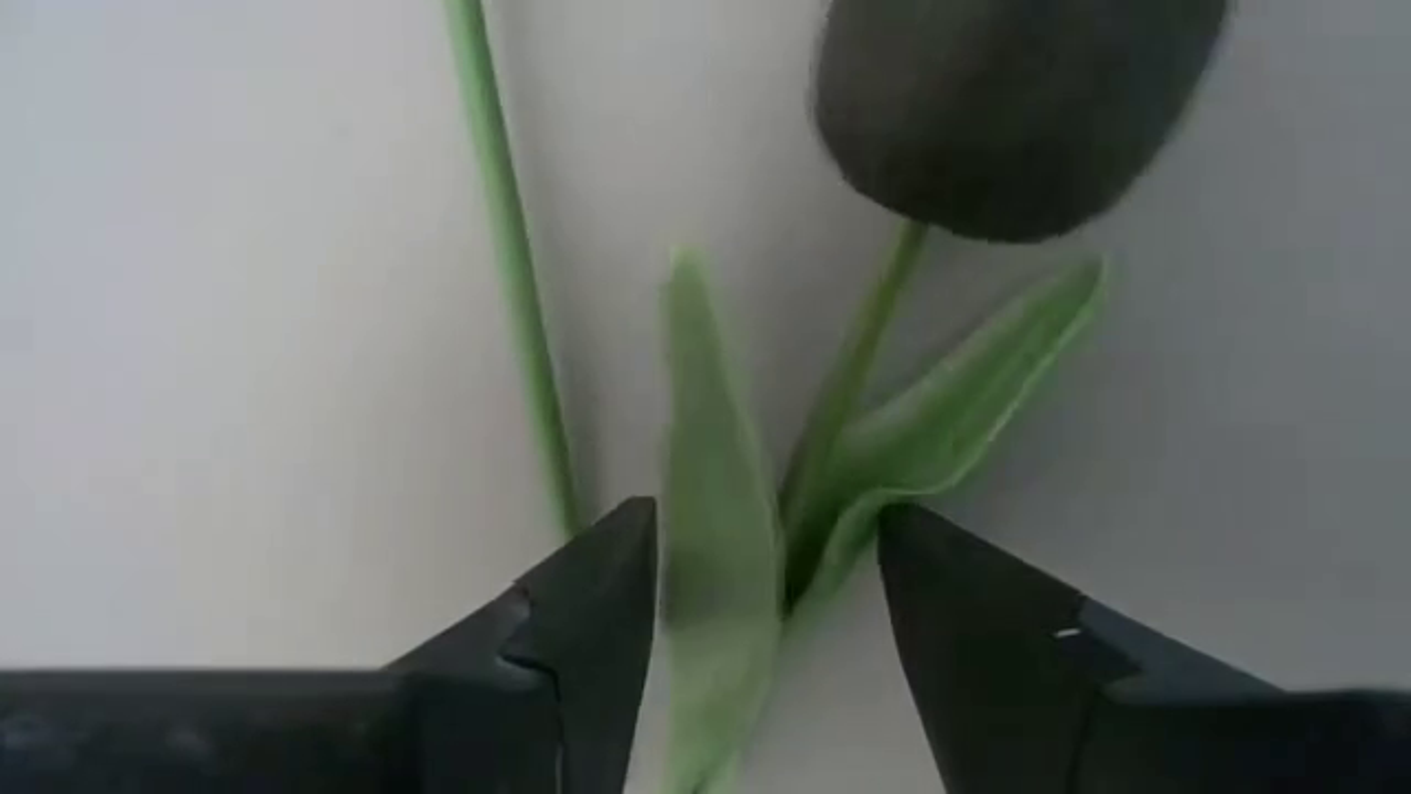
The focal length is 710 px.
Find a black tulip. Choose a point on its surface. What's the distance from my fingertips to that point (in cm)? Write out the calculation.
Where the fingertips would meet: pixel (777, 521), depth ~ 10.9 cm
Black tulip: pixel (1015, 100), depth ~ 8.0 cm
Forward = object depth - fingertip depth = 8.0 - 10.9 = -2.9 cm
Right of the fingertips ~ 2.4 cm
Down from the fingertips ~ -5.2 cm
Total distance = sqrt(forward**2 + right**2 + down**2) = sqrt((-2.9)**2 + 2.4**2 + (-5.2)**2) = 6.4 cm
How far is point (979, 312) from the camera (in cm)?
9.7
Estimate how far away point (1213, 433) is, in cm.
9.7
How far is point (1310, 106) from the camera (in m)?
0.082
